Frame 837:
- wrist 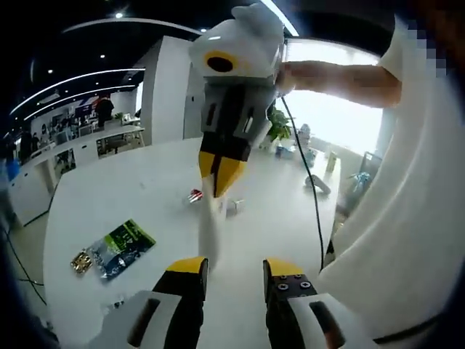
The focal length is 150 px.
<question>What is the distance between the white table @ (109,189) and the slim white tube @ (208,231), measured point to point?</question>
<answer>I'd say 51.2 cm.</answer>
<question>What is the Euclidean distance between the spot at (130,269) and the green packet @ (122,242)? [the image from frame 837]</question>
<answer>7.9 cm</answer>
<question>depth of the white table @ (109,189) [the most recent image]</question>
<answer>Maybe 42.9 cm.</answer>
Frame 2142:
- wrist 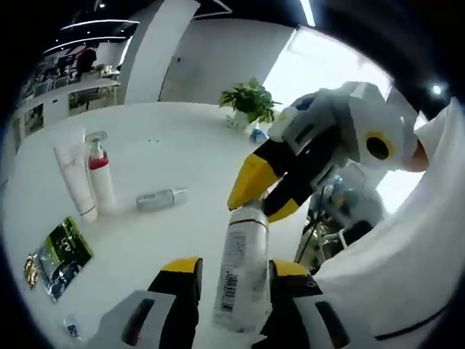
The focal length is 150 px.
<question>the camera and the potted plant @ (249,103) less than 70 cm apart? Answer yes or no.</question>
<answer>no</answer>
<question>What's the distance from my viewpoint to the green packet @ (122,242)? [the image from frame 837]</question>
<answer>26.2 cm, roughly.</answer>
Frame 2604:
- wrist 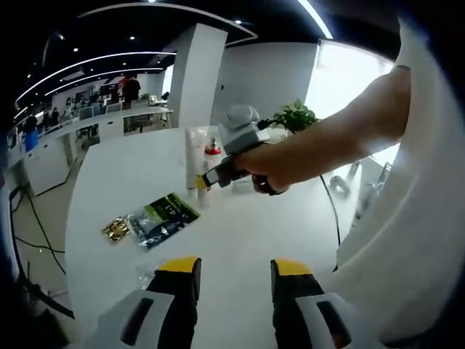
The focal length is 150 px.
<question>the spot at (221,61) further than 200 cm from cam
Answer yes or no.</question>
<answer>yes</answer>
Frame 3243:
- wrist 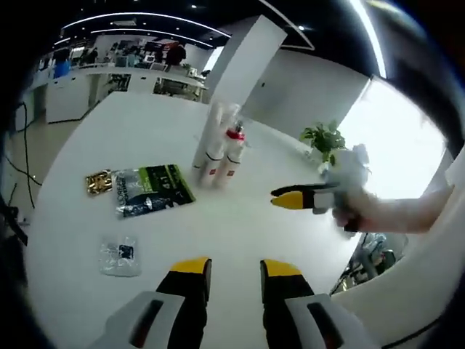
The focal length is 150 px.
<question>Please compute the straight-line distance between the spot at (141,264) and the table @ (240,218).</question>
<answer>My estimate is 21.6 cm.</answer>
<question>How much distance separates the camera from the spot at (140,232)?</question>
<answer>Looks like 19.9 cm.</answer>
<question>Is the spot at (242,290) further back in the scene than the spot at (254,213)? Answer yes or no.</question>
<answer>no</answer>
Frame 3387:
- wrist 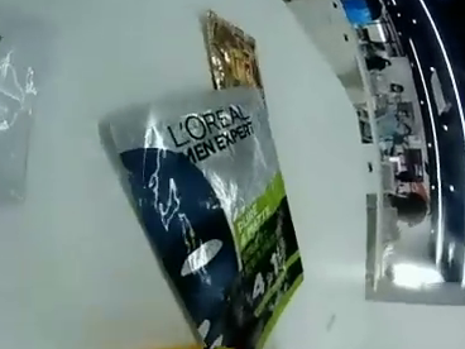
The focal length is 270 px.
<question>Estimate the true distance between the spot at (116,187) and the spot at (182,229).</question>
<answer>It's about 3.8 cm.</answer>
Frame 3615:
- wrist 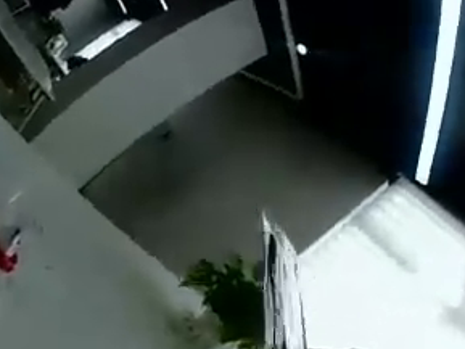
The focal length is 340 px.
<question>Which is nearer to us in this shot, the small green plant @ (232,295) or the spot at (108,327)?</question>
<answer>The spot at (108,327), by the look of it.</answer>
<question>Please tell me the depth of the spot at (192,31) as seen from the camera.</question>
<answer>Around 273.1 cm.</answer>
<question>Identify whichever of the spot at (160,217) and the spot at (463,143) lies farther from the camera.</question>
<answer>The spot at (160,217), it's more distant.</answer>
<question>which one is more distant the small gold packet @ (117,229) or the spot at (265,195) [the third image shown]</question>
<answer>The spot at (265,195) is further away.</answer>
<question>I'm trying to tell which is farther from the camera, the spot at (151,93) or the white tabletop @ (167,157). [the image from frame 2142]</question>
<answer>The spot at (151,93) is the more distant one.</answer>
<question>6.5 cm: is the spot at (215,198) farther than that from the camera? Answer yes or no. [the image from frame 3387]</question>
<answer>yes</answer>
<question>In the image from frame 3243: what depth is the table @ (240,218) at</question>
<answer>That's 32.4 cm.</answer>
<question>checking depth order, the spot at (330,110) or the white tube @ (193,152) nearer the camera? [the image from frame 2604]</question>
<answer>Looks like the white tube @ (193,152).</answer>
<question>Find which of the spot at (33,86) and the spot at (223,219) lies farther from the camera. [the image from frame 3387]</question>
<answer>The spot at (223,219) is more distant.</answer>
